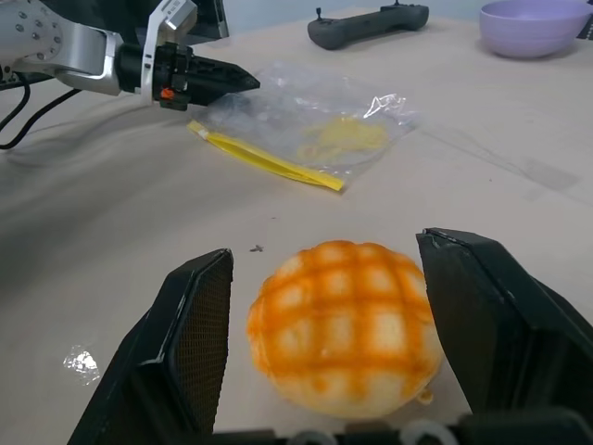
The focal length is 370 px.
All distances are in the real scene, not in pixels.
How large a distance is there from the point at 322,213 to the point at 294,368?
145 millimetres

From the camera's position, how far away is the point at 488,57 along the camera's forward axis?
0.511 m

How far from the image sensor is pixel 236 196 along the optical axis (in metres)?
0.295

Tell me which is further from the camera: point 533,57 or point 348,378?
point 533,57

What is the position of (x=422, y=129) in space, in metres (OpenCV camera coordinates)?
(0.124, -0.088, 0.350)

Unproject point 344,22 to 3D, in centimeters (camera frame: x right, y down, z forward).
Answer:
(7.9, -30.6, 55.9)

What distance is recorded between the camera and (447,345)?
0.082 metres

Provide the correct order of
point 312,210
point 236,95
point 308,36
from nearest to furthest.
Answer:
point 312,210
point 236,95
point 308,36

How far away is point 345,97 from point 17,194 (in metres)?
0.339

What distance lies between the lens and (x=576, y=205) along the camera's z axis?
25.3 cm

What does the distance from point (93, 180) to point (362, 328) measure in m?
0.294

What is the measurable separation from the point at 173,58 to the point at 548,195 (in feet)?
1.165

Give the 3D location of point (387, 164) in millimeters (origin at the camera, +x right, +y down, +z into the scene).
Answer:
(81, -48, 311)

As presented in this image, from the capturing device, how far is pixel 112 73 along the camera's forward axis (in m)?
0.367

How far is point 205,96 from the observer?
1.308ft

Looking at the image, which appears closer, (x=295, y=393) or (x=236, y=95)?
(x=295, y=393)

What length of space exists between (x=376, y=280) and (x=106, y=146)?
0.334m

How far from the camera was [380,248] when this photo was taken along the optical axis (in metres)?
0.182

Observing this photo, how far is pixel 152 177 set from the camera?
1.073 feet

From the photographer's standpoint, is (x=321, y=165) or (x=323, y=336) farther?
(x=321, y=165)

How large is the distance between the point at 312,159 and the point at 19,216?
251 mm

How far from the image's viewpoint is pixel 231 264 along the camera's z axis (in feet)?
0.336

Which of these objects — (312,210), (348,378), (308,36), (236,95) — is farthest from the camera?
(308,36)
